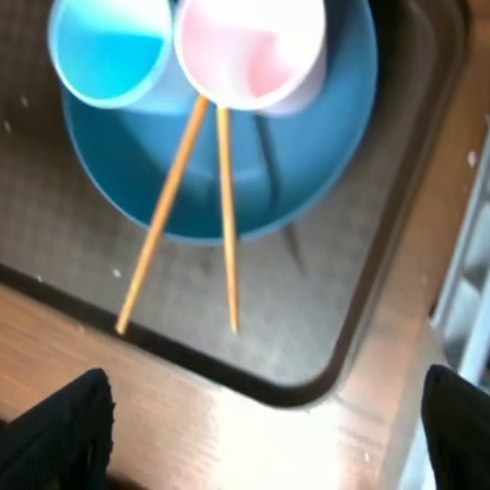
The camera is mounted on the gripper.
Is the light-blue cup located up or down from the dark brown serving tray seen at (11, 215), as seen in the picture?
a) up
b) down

a

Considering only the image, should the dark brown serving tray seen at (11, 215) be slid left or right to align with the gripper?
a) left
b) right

b

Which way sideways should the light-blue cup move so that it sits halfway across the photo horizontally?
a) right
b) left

a

